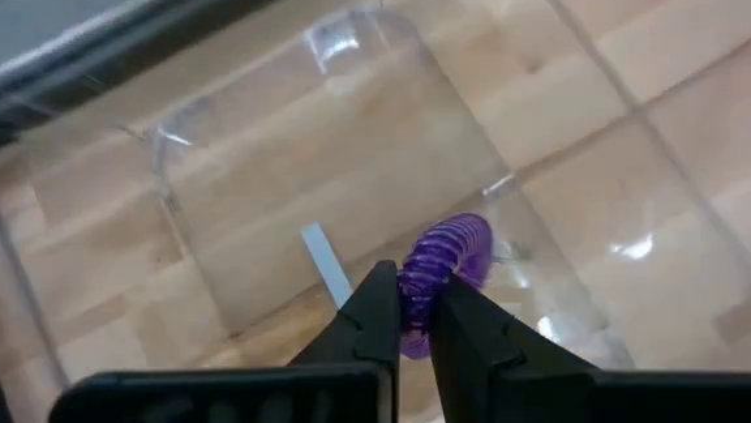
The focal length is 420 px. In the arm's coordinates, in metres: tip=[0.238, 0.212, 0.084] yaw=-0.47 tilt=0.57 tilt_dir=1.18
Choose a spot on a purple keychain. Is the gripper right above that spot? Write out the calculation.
Purple keychain: at (443, 269)
Going straight down, the gripper lands at: (411, 292)
Offset right in the picture ≈ 0.006 m
Offset up in the picture ≈ 0.002 m
Picture right, in the arm's axes = (cos(yaw), sin(yaw)) = (cos(-0.47), sin(-0.47)) = (0.892, -0.453)
Picture up, in the arm's axes = (-sin(yaw), cos(yaw)) = (0.453, 0.892)
Move = offset right * picture right + offset up * picture up = 0.006 * (0.892, -0.453) + 0.002 * (0.453, 0.892) = (0.006, -0.001) m
Target = tip + move = (0.238, 0.212) + (0.006, -0.001) = (0.244, 0.211) m
Length of the move = sqrt(0.006^2 + (-0.001)^2) = 0.006 m
Lined up (within 0.02 m)? 0.006 < 0.02, so yes
